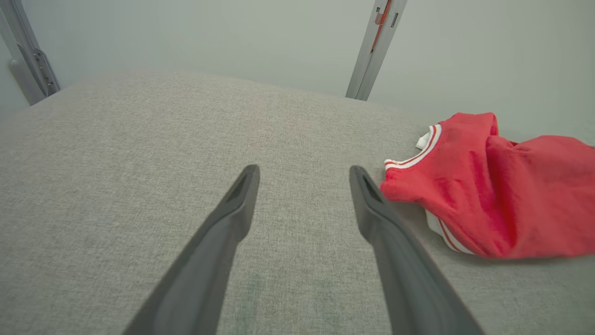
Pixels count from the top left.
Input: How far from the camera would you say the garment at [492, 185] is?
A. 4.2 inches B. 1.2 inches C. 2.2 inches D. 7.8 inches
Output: D.
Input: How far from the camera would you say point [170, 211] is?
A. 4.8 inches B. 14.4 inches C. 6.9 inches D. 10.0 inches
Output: C.
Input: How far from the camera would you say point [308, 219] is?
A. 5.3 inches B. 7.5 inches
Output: B.
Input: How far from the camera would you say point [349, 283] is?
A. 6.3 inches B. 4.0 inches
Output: A.
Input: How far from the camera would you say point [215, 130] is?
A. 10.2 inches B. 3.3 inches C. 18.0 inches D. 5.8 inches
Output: A.
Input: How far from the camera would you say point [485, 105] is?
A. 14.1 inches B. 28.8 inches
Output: B.
